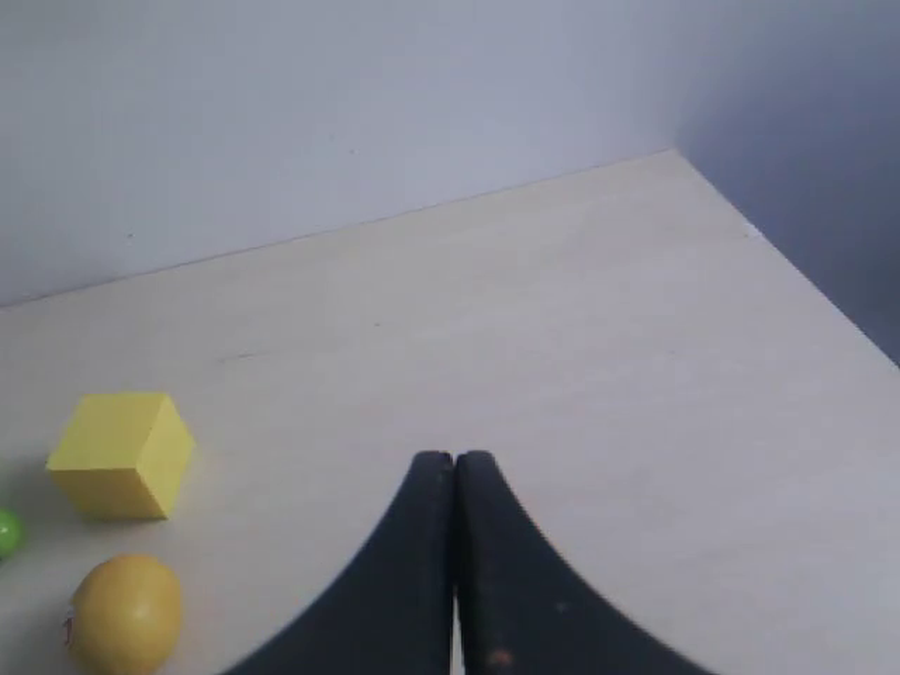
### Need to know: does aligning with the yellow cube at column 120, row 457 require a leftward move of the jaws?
Yes

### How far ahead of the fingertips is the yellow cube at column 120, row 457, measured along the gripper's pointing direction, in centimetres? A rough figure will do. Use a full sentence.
To be level with the yellow cube at column 120, row 457, the gripper must still advance 28 cm.

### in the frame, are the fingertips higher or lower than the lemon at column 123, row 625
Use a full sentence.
In the frame, the fingertips appear higher than the lemon at column 123, row 625.

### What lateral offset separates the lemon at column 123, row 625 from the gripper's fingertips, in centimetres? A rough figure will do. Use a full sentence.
In the left-right direction, the lemon at column 123, row 625 is displaced from the claw by 17 cm to the left.

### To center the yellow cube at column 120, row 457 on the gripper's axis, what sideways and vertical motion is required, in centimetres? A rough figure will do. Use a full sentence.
Move the gripper 20 cm to the left and 16 cm down.

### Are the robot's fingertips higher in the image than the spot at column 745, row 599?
Yes.

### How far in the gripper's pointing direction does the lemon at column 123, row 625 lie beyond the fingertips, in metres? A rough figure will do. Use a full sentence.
For the fingertips to be even with the lemon at column 123, row 625, the arm must advance 0.18 m.

